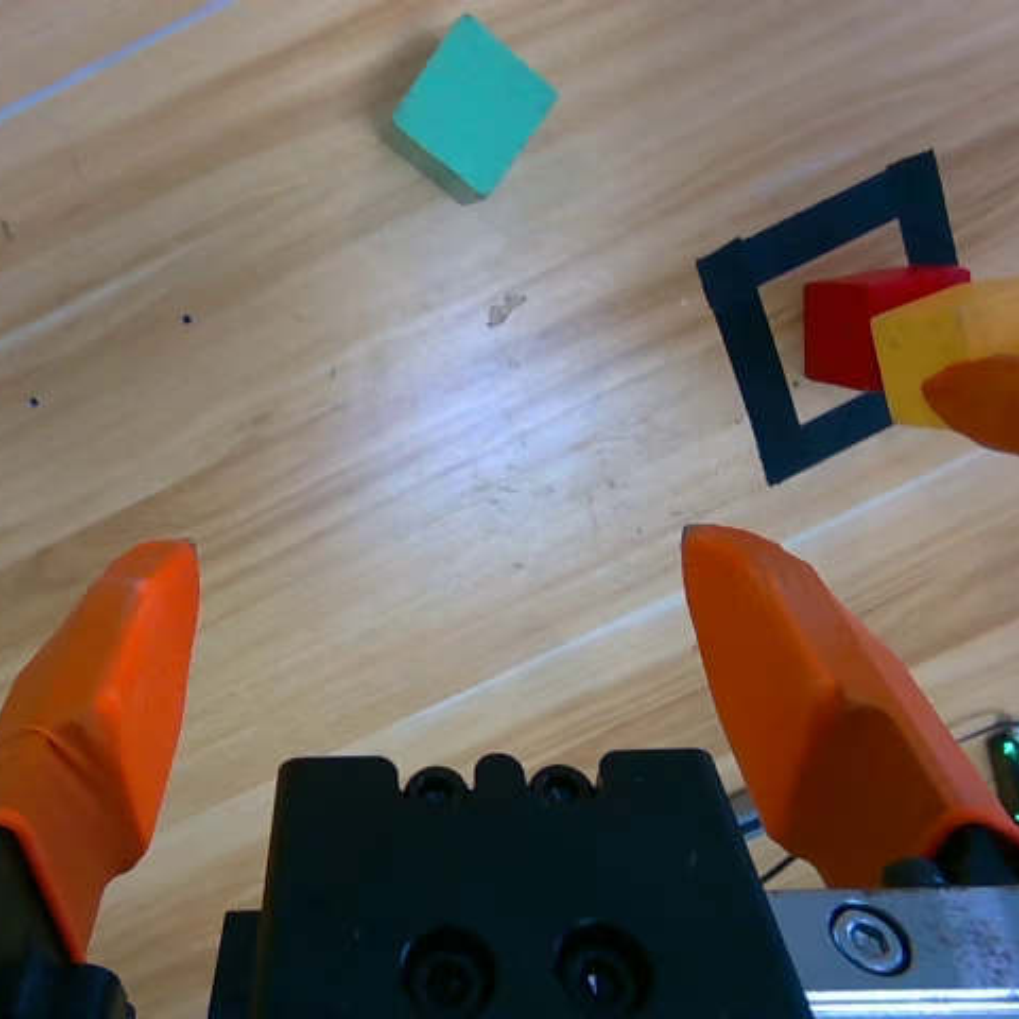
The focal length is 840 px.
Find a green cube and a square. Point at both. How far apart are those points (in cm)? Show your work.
Green cube: at (472, 109), depth: about 26.8 cm
Square: at (824, 317), depth: about 32.6 cm
Offset in the image plane: about 15.4 cm
Depth offset = 32.6 - 26.8 = 5.8 cm
Distance = sqrt(offset in the image plane^2 + depth offset^2) = sqrt(15.4^2 + 5.8^2) = 16.5 cm
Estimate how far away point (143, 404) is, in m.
0.324
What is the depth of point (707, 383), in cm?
34.4
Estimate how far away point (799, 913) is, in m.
0.067
